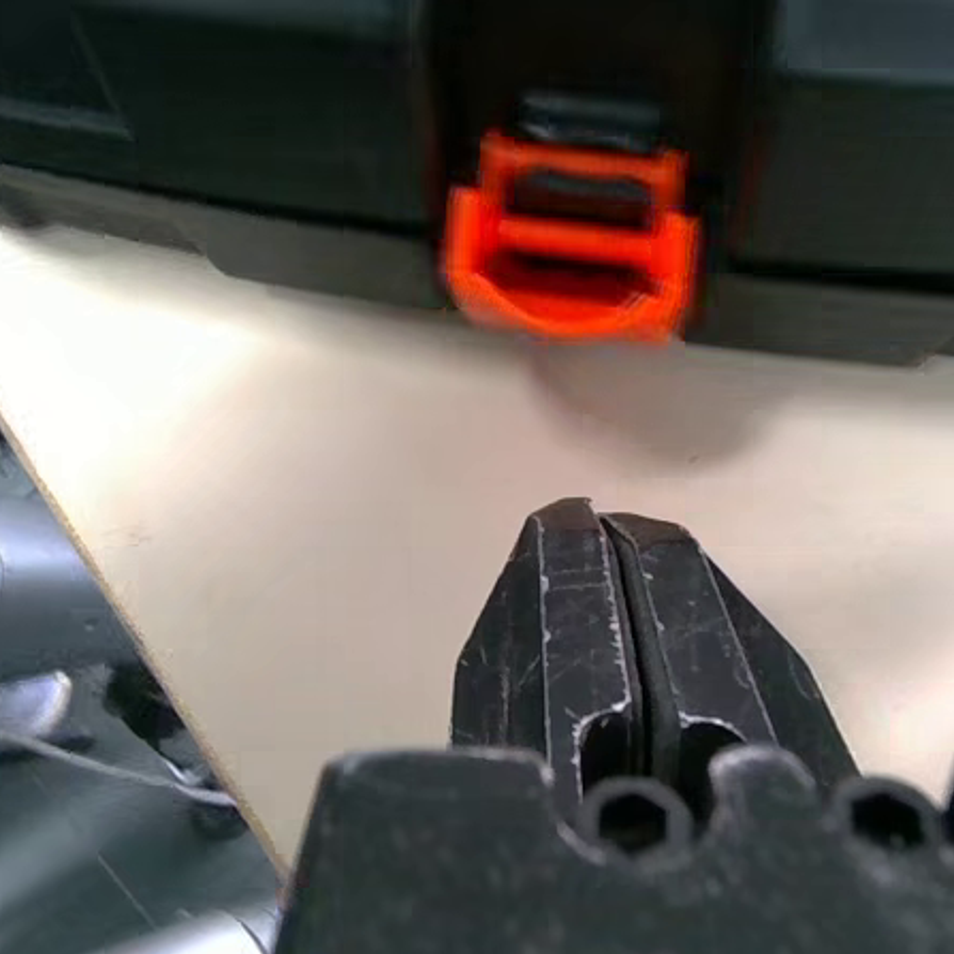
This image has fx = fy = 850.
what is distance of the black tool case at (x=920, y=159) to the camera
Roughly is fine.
I'd estimate 9 centimeters.
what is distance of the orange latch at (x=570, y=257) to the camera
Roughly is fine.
I'd estimate 11 centimeters.
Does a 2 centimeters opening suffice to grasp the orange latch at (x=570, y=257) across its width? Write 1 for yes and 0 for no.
0
